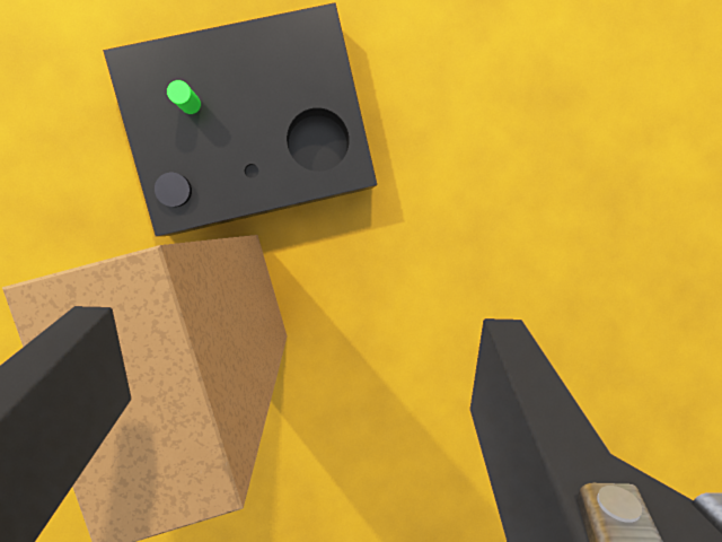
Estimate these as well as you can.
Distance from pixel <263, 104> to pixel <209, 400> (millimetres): 234
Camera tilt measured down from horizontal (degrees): 83
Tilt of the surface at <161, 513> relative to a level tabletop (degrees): 0
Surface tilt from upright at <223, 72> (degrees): 90
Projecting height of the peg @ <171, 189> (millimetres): 7
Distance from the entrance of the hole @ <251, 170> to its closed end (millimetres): 6
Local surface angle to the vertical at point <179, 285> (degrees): 0
